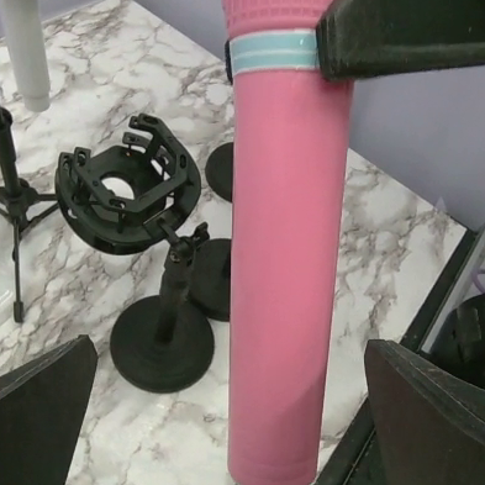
- Suppose you stand behind the camera facing the same way. Which shoulder, right or left, is the white microphone at (21, 29) closer to?
- Left
- Which side of the pink microphone at (293, 115), right or left from the camera's view, is nearer to the white microphone at (21, 29) for a hand to reach in?
- Left
- Moving at the same steady speed straight from the camera, which could the gripper reach last, the pink microphone at (293, 115) or the white microphone at (21, 29)?
- The white microphone
